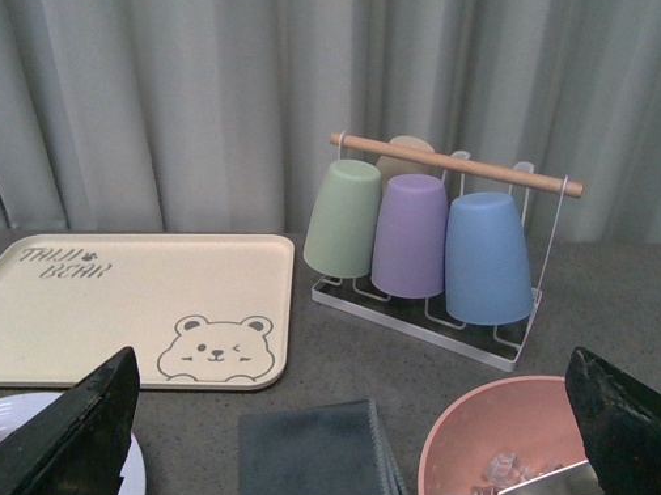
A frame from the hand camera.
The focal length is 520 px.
Q1. What's the along-axis gap between the gripper tips and the grey cloth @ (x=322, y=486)?
A. 17.3 cm B. 33.4 cm C. 9.0 cm D. 4.6 cm
A1. A

